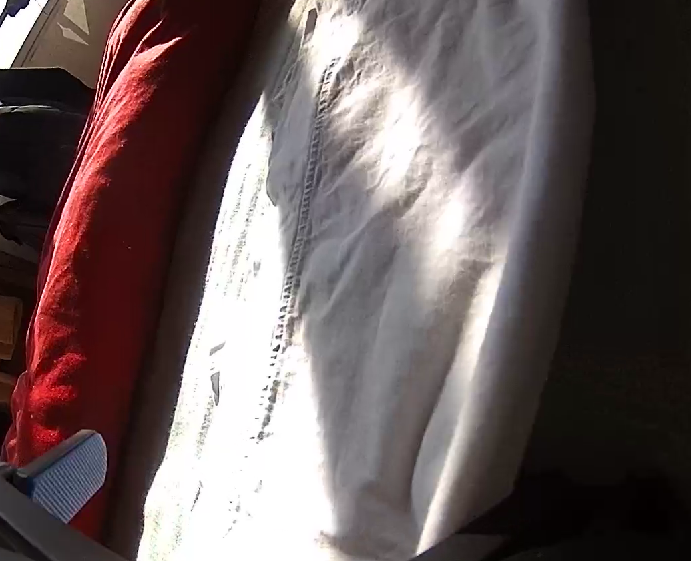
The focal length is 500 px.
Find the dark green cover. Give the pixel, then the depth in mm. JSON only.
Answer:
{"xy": [687, 243], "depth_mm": 101}

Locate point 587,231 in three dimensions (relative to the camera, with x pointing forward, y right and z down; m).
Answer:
(0.126, 0.068, -0.014)

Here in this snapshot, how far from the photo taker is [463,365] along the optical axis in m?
0.144

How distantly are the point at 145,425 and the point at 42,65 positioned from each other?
2.217m

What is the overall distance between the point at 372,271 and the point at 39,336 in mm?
434

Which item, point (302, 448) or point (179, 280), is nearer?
point (302, 448)

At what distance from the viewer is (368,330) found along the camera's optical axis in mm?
187

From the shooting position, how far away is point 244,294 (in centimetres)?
30.5

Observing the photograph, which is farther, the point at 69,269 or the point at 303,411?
the point at 69,269

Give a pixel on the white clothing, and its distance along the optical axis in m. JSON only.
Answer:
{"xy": [414, 216], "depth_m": 0.184}

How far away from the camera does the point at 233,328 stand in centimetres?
30.1

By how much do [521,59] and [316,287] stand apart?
0.132m

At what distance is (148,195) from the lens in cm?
45.7

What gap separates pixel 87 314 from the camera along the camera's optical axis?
1.391 ft

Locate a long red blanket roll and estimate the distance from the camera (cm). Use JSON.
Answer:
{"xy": [120, 203], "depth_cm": 44.7}

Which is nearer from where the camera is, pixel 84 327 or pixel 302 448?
pixel 302 448

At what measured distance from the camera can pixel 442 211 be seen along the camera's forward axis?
0.171 m

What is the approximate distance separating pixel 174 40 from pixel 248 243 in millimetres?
326

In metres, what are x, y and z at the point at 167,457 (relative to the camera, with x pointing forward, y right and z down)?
(0.337, -0.130, 0.132)

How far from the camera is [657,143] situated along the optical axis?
0.114 meters
